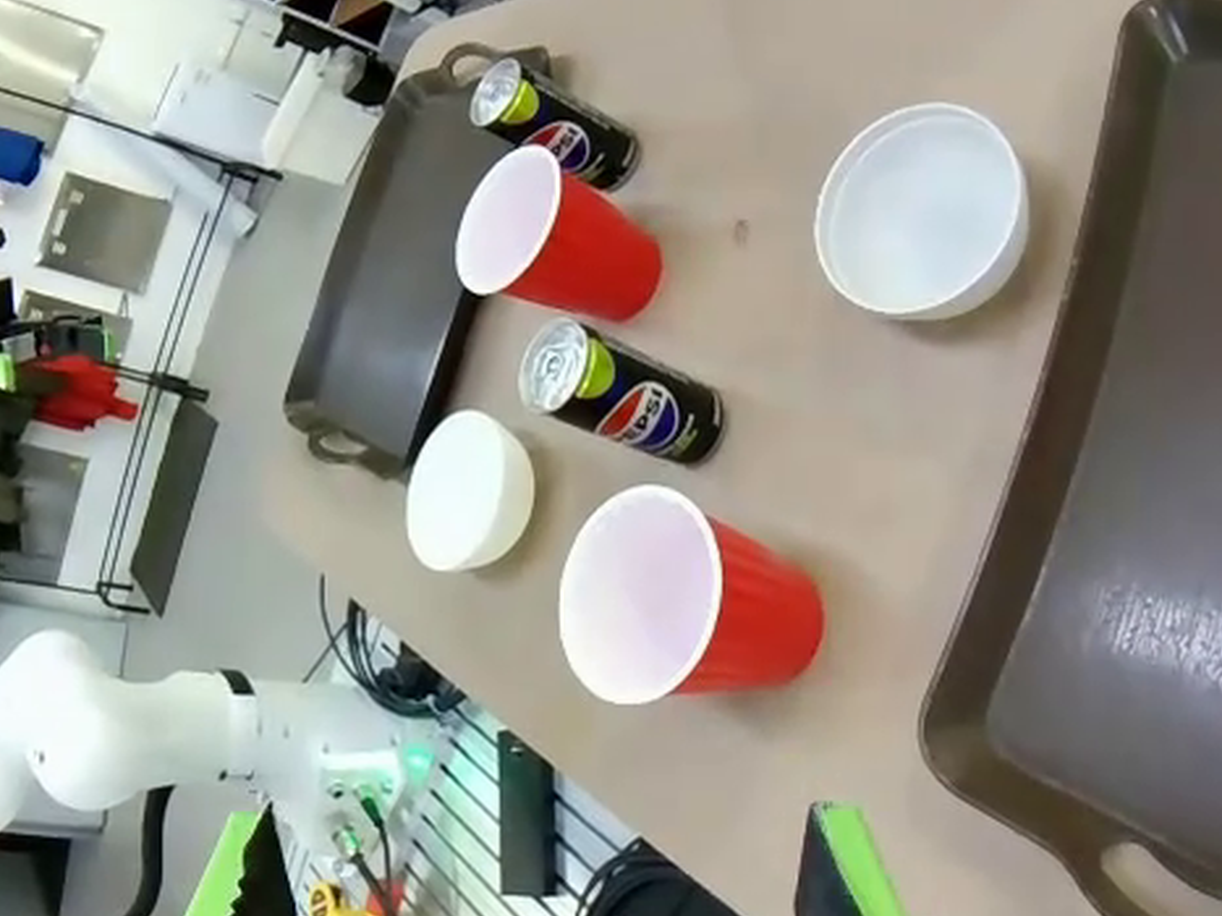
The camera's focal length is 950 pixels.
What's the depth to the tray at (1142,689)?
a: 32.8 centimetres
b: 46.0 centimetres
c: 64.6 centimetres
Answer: a
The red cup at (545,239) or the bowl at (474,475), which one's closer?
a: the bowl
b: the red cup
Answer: b
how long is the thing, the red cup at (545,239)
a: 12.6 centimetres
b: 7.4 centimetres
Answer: a
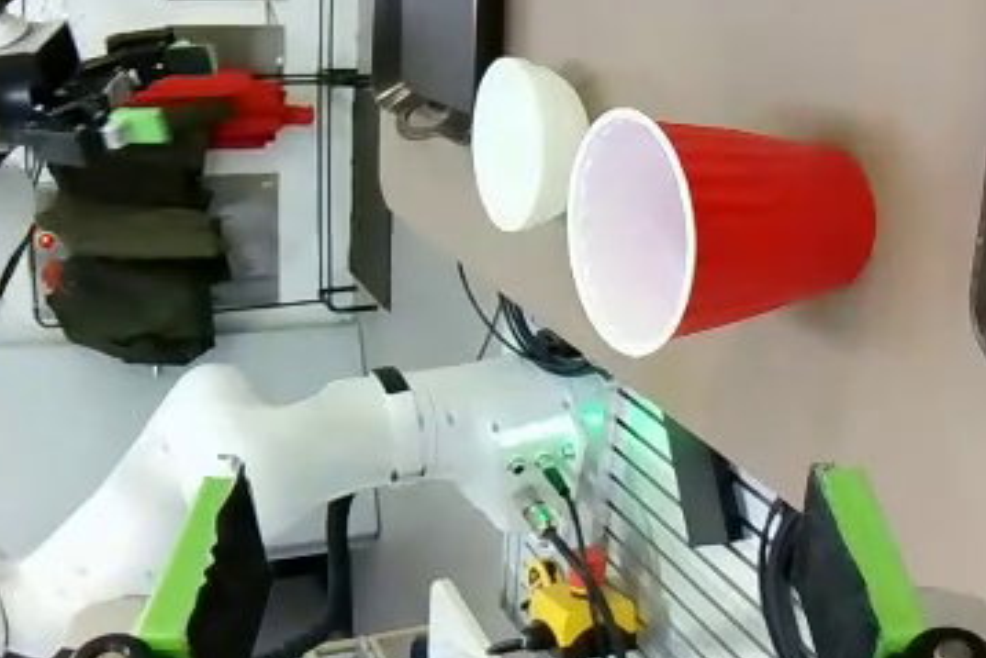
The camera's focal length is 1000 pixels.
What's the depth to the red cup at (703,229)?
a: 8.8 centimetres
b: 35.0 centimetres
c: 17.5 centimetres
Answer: b
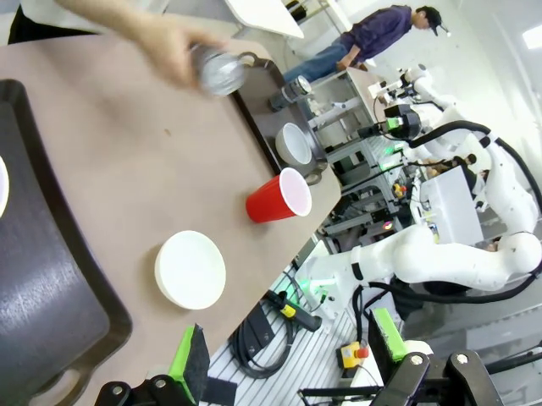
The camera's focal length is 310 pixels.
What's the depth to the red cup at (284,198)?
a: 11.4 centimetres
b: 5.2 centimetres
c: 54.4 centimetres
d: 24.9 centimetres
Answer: c
